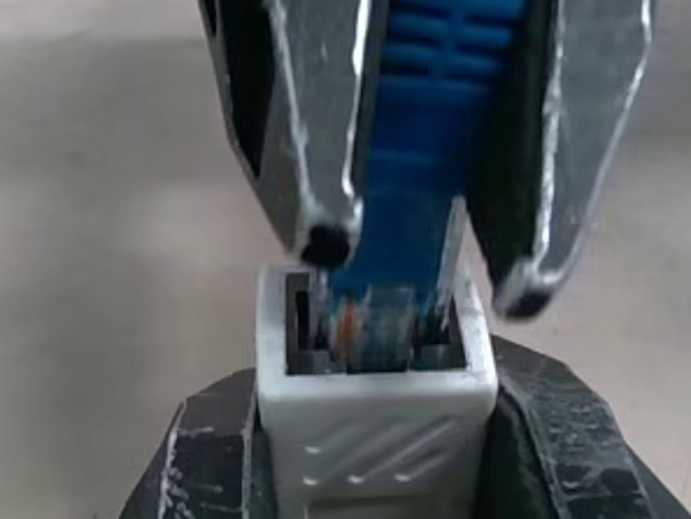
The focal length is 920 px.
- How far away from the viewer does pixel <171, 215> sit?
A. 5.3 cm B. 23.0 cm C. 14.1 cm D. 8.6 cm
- C
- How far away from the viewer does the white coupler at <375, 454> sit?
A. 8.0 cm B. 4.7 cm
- A
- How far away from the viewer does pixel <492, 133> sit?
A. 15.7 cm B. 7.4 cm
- B
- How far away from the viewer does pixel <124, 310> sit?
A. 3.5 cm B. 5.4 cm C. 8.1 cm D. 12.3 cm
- D
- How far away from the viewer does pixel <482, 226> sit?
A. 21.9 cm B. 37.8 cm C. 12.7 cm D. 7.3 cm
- D
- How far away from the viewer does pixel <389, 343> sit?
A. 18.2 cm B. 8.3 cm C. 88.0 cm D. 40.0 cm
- B
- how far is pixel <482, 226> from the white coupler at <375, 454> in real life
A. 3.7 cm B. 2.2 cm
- B
